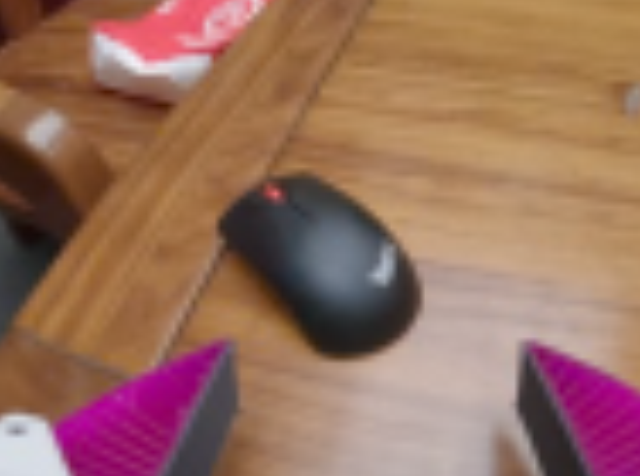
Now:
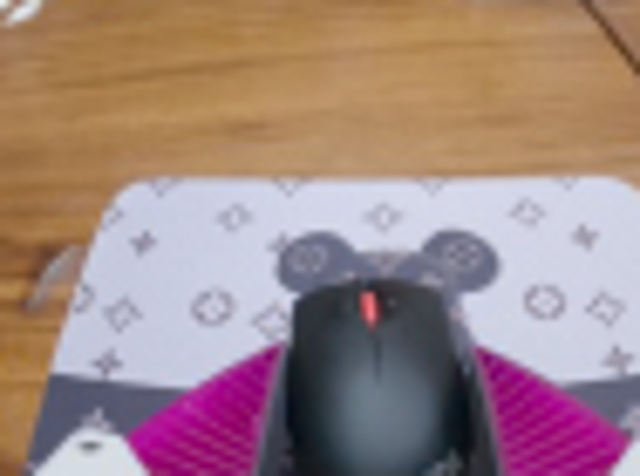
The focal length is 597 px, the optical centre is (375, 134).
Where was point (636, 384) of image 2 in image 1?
out of view
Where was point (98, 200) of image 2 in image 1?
out of view
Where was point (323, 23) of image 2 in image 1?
out of view
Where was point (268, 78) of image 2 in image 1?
out of view
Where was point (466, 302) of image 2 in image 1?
out of view
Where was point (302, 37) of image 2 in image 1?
out of view
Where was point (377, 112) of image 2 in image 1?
out of view
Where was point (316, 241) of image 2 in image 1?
out of view
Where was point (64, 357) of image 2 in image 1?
out of view
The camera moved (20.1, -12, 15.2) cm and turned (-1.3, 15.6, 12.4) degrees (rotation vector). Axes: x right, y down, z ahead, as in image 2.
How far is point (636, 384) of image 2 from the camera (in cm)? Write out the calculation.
Match in image 1: out of view, so can't triangulate
Estimated depth: about 19.1 cm
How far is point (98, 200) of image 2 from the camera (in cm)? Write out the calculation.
Match in image 1: out of view, so can't triangulate
Estimated depth: about 27.3 cm
